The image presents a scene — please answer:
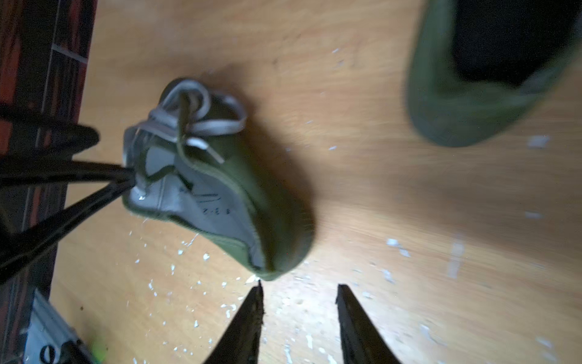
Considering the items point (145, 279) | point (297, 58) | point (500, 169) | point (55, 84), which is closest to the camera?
point (500, 169)

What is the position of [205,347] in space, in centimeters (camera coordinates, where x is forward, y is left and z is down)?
(24.9, 10.3, 18.5)

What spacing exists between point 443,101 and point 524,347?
0.498 ft

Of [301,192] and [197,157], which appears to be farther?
[301,192]

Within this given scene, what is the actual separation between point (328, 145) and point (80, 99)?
0.69 metres

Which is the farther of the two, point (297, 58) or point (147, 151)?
point (297, 58)

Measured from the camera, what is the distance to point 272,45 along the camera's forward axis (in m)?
0.23

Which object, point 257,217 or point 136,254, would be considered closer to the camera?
point 257,217

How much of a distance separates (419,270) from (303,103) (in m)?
0.17

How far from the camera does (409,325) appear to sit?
0.15m

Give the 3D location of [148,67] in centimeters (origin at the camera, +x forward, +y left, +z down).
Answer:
(34.9, 24.1, -18.1)

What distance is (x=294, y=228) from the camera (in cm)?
17.3

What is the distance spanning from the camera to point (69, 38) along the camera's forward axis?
1.619 ft

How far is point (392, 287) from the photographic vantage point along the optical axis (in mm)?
162

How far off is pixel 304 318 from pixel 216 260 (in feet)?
0.40

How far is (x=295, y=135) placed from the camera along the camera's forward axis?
0.21m

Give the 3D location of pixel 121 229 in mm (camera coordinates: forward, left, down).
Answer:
(353, 288, 76)

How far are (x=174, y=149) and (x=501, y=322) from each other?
268 mm

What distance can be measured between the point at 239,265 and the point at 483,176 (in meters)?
0.23

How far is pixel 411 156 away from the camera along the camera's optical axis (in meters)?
0.16

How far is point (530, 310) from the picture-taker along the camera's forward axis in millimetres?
127

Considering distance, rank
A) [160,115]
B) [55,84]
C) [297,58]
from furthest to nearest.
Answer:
[55,84] → [297,58] → [160,115]

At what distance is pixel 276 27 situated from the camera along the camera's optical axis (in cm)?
23.2
